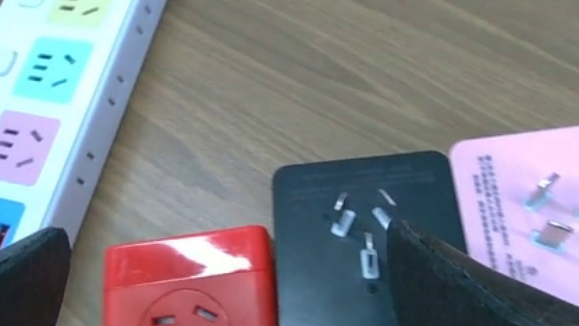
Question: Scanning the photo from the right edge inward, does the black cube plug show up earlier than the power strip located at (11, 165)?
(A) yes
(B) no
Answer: A

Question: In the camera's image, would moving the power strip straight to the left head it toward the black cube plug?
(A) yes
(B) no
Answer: B

